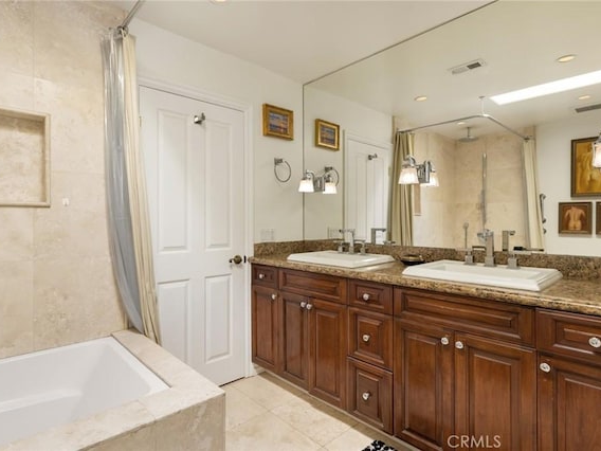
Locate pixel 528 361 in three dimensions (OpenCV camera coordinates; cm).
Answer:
(89, 53, 136)

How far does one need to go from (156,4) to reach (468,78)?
75.4 inches

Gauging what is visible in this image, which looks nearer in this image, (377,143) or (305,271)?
(305,271)

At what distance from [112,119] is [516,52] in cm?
229

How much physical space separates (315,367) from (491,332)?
111 cm

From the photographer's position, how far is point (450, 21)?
81.7 inches

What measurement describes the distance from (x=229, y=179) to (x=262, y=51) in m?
0.96

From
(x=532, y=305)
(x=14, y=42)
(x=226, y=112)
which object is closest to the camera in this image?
(x=532, y=305)

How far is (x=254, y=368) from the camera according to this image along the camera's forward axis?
8.82 feet

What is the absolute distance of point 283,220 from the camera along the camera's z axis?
2897 mm

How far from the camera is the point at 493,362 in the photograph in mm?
1452

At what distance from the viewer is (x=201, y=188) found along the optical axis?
240 cm

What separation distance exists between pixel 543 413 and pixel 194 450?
1333 mm

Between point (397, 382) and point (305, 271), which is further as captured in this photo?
point (305, 271)

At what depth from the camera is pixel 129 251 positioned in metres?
1.92

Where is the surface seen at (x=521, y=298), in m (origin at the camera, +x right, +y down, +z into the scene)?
(0.86, 0.28, 1.36)

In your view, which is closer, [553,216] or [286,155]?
[553,216]

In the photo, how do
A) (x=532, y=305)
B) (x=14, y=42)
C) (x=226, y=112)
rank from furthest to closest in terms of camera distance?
(x=226, y=112) > (x=14, y=42) > (x=532, y=305)

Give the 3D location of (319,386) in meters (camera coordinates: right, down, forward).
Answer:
(0.11, 1.02, 2.15)

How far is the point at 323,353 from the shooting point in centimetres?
213

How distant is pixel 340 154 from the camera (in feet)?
9.66

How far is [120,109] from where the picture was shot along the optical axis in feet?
6.20

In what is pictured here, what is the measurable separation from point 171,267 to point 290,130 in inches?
58.6
